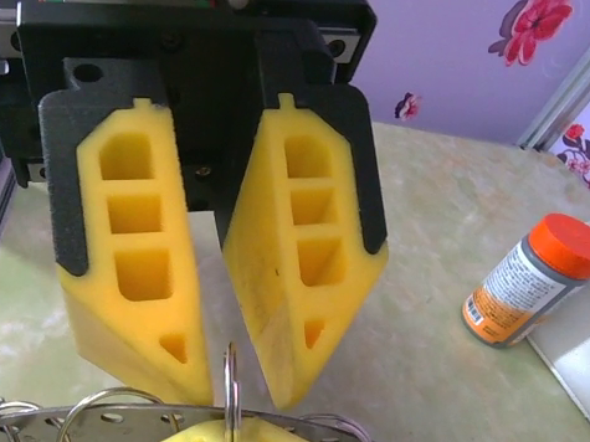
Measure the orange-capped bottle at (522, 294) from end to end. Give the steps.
Actual size: about 11.5 cm
Edges: (479, 338), (589, 228)
Size in pixels = sqrt((589 - 479)^2 + (338 - 228)^2) = 156 px
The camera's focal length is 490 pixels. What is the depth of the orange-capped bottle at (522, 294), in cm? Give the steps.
Depth = focal length * actual size / size in pixels = 490 * 11.5 / 156 = 36.1 cm
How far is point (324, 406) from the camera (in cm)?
32.7
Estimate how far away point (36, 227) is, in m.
0.376
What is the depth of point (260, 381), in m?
0.328
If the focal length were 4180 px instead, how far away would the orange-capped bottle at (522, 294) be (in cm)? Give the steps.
Depth = focal length * actual size / size in pixels = 4180 * 11.5 / 156 = 308.1 cm
